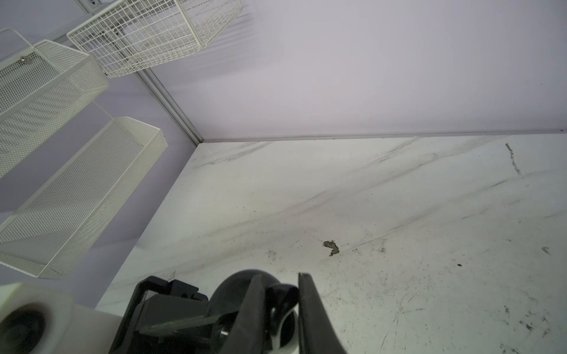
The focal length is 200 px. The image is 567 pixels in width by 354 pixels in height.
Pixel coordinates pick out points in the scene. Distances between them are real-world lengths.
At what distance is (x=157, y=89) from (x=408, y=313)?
0.793 metres

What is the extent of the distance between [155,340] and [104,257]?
1.854 ft

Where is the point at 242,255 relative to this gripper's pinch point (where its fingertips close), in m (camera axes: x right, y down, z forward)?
(-0.083, 0.116, 0.337)

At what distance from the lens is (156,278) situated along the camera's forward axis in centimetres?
16.3

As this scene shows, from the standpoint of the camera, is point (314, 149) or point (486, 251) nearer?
point (486, 251)

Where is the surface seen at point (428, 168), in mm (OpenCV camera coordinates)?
(308, -9, 411)

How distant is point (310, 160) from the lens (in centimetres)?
52.7

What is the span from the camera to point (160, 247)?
0.517 meters

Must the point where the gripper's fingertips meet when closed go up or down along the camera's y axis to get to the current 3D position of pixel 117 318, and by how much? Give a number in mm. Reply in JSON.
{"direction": "down", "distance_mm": 43}

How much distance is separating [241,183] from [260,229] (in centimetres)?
15.4

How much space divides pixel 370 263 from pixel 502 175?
284 mm

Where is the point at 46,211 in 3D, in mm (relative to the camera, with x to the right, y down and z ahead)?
(-483, 75, 409)

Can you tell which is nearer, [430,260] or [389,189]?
[430,260]

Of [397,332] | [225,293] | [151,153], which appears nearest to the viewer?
[225,293]

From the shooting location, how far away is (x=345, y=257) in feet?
1.197

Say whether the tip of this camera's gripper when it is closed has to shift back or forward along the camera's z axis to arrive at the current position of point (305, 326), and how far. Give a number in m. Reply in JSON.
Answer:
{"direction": "back", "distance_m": 0.028}

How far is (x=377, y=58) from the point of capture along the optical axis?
0.389 meters

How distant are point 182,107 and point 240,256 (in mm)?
513

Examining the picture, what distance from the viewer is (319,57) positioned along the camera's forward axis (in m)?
0.420

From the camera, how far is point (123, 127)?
1.720ft

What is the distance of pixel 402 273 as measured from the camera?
324 millimetres

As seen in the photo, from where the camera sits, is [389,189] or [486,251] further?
[389,189]

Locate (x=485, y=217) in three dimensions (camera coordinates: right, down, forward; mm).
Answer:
(344, 69, 333)

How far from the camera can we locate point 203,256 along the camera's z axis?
18.21 inches

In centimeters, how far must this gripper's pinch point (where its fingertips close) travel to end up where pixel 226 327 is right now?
4.6

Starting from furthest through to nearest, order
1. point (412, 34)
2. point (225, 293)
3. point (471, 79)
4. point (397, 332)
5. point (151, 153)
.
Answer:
point (151, 153) > point (471, 79) > point (412, 34) > point (397, 332) > point (225, 293)

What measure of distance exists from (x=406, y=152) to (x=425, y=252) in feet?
0.688
